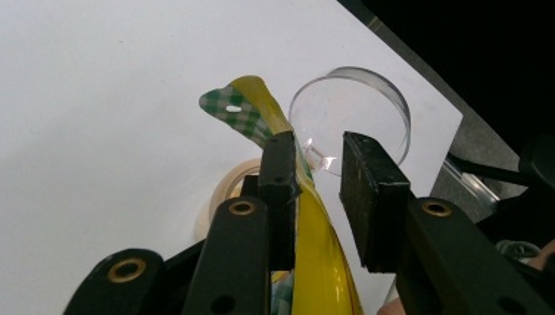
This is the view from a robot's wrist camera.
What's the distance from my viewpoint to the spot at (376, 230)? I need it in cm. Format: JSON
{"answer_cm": 8.2}
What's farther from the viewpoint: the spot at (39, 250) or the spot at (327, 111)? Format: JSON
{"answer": "spot at (39, 250)"}
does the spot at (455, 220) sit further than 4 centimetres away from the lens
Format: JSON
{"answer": true}
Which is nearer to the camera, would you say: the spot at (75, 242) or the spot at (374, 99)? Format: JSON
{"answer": "spot at (374, 99)"}
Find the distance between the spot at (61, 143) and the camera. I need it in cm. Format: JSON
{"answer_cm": 27.6}
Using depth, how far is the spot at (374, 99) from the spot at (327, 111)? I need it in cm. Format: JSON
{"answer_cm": 3.4}
